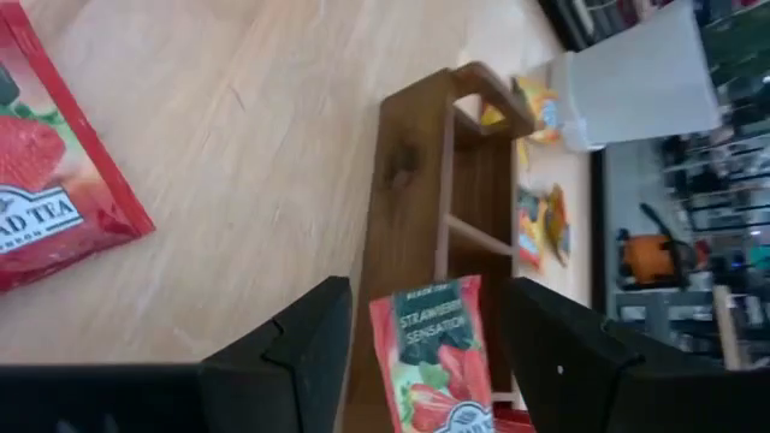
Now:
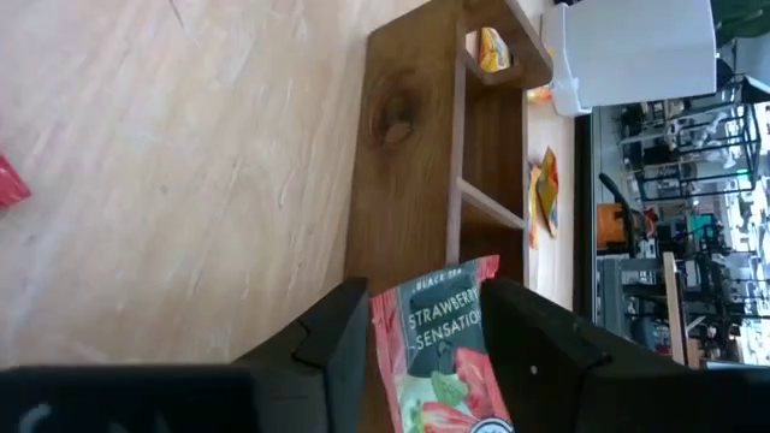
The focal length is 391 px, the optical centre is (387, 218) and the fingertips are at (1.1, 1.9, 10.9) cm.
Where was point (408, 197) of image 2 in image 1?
[408, 229]
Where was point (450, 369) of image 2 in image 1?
[434, 361]
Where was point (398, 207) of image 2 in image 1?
[401, 236]
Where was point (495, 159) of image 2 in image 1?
[490, 197]
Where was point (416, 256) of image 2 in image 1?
[414, 275]
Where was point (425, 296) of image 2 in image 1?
[414, 304]
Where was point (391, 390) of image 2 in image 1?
[386, 372]
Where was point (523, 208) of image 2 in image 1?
[512, 238]
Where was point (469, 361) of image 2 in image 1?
[451, 355]
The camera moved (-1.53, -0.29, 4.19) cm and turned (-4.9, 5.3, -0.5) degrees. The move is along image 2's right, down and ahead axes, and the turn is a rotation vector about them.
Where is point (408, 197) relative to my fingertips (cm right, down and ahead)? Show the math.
In image 1: (408, 229)
Lens distortion: small
With the camera's turn undone = (408, 229) rotated by (4.9, -5.3, 0.5) degrees = (372, 196)
Disparity in x = 372 − 408 = -36 px
Pixels from centre = 372 − 387 = -15 px
Depth = (focal length × move right − pixels from centre × move ahead) ÷ disparity = (391 × (-1.53) − (-15) × 4.19) ÷ (-36) = (-598.23 − (-62.85)) ÷ (-36) = -535.38 ÷ (-36) = 14.9 cm
Right of the camera = (x − centre x) × depth ÷ focal length = (408 − 387) × 14.9 ÷ 391 = 0.8 cm
Down from the camera = (y − centre y) × depth ÷ focal length = (197 − 218) × 14.9 ÷ 391 = -0.8 cm
Offset = (right, down, depth) − fingertips = (0.8, -0.8, 14.9) − (1.1, 1.9, 10.9) = (-0.3, -2.7, 4.0) cm
If I closed now, would that point be between the fingertips? no
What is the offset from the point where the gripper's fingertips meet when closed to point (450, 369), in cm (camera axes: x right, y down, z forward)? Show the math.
In image 1: (434, 361)
Lens distortion: small
With the camera's turn undone = (434, 361) rotated by (4.9, -5.3, 0.5) degrees = (396, 324)
Disparity in x = 396 − 450 = -54 px
Pixels from centre = 396 − 387 = 9 px
Depth = (focal length × move right − pixels from centre × move ahead) ÷ disparity = (391 × (-1.53) − 9 × 4.19) ÷ (-54) = (-598.23 − 37.71) ÷ (-54) = -635.94 ÷ (-54) = 11.8 cm
Right of the camera = (x − centre x) × depth ÷ focal length = (450 − 387) × 11.8 ÷ 391 = 1.9 cm
Down from the camera = (y − centre y) × depth ÷ focal length = (369 − 218) × 11.8 ÷ 391 = 4.6 cm
Offset = (right, down, depth) − fingertips = (1.9, 4.6, 11.8) − (1.1, 1.9, 10.9) = (0.8, 2.7, 0.9) cm
If I closed now, would that point be between the fingertips? no
